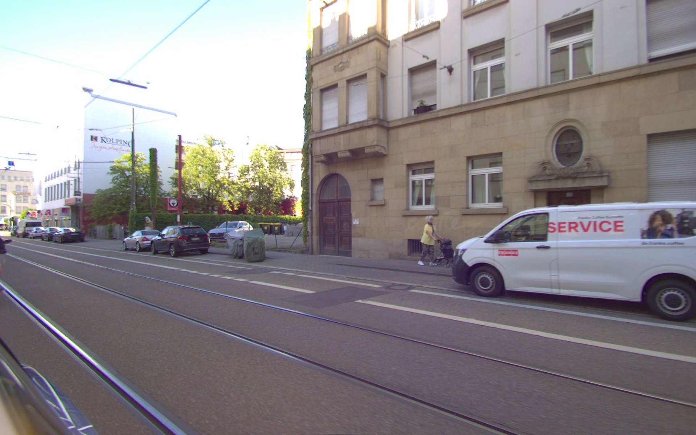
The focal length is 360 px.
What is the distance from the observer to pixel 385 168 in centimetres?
1451

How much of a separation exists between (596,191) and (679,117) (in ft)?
7.80

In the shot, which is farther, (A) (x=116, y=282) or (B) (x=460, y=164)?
(B) (x=460, y=164)

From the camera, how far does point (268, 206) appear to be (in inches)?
2144

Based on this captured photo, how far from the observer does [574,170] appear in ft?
32.7

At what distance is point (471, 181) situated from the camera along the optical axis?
12495 mm

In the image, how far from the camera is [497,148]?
11609 millimetres

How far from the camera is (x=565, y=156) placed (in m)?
10.7

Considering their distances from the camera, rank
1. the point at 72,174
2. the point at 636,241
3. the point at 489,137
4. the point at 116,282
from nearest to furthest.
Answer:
the point at 636,241
the point at 116,282
the point at 489,137
the point at 72,174

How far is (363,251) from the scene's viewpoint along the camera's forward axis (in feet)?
49.9

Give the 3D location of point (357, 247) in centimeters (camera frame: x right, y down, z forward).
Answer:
(62, 129, 1543)

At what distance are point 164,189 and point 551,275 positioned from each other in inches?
2089

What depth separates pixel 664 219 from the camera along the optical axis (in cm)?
604

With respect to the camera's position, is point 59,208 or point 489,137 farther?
point 59,208

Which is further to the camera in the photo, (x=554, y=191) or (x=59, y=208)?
(x=59, y=208)

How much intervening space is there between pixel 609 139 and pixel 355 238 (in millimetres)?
9274

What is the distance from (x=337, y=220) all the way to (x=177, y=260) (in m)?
7.68

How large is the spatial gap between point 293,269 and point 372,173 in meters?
5.15

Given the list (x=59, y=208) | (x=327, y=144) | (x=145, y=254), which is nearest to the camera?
(x=327, y=144)

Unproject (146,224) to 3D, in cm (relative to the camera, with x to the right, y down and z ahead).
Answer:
(-1713, 71, 3165)

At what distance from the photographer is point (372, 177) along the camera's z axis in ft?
49.0

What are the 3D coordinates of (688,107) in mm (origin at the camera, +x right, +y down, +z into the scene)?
(8314, -2535, 8692)

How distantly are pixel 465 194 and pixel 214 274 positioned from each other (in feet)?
28.6
